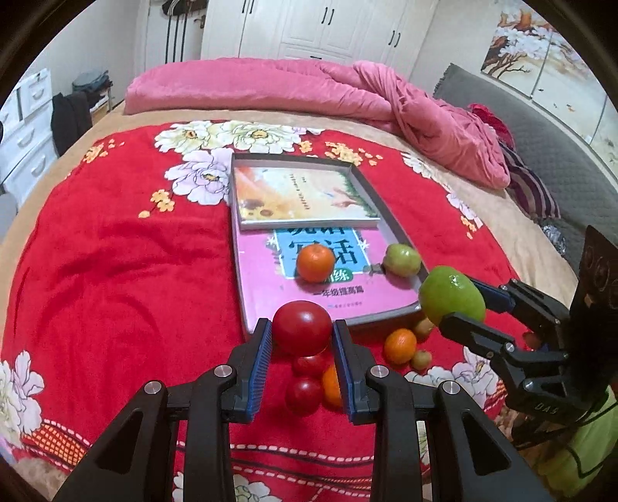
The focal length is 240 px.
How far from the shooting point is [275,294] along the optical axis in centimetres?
24.0

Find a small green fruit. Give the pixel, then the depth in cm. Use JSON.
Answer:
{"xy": [401, 260], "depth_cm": 27.2}

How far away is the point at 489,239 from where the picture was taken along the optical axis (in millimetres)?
413

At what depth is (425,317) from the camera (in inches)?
9.79

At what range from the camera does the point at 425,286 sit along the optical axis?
0.143 meters

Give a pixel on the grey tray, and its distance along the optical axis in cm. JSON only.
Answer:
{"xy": [389, 219], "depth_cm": 33.8}

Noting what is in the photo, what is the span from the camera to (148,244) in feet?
0.778

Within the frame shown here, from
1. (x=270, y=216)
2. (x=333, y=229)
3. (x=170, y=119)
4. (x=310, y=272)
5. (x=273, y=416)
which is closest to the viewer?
(x=273, y=416)

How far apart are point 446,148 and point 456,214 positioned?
0.330 meters

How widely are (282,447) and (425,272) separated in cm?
25.4

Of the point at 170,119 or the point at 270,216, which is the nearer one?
the point at 270,216

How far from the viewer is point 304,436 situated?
166 mm

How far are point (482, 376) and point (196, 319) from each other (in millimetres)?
350

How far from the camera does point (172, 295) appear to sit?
0.702ft

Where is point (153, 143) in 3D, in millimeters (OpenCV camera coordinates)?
(-293, -234, 350)

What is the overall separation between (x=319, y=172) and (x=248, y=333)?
0.313 m

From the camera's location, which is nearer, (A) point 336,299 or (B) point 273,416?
(B) point 273,416

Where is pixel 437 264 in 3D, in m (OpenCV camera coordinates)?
(0.209, 0.001, 0.332)

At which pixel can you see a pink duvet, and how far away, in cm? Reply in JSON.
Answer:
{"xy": [309, 89], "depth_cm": 61.1}

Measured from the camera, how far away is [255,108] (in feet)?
1.930

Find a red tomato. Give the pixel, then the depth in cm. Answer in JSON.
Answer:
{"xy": [302, 327], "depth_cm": 11.0}
